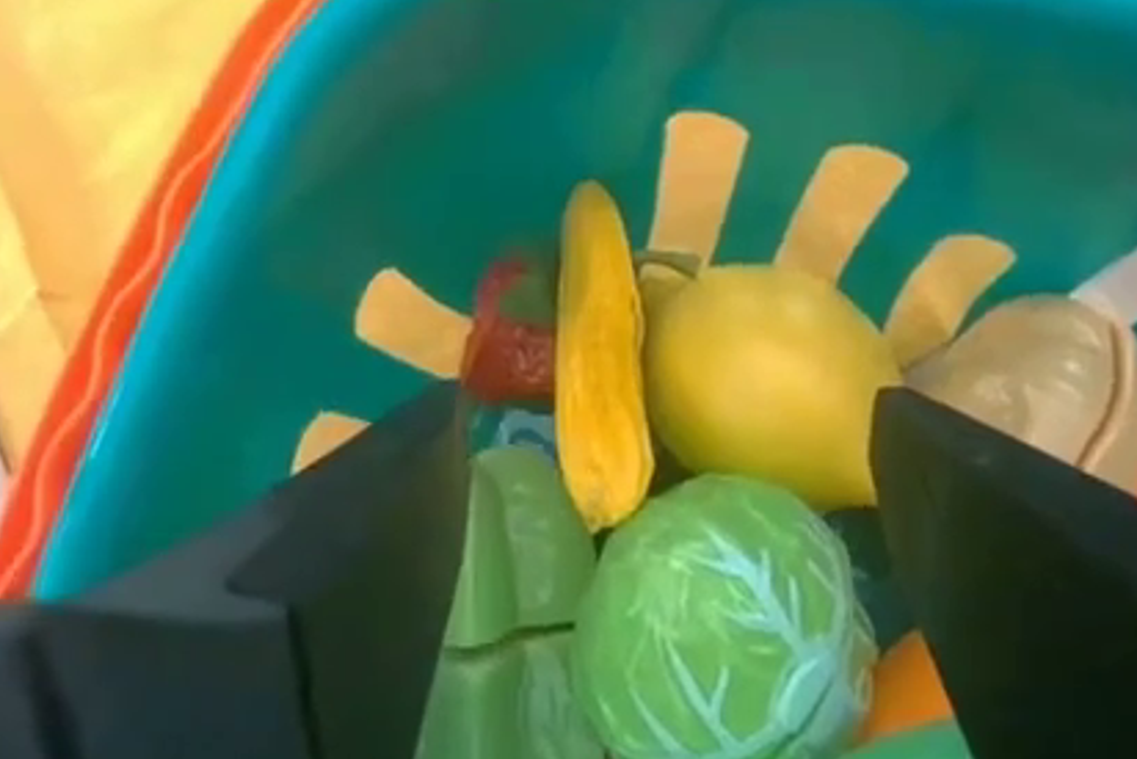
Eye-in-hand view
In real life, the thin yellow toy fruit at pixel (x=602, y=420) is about 2 inches long.
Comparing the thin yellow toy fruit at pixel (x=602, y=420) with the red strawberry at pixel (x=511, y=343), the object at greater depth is the red strawberry.
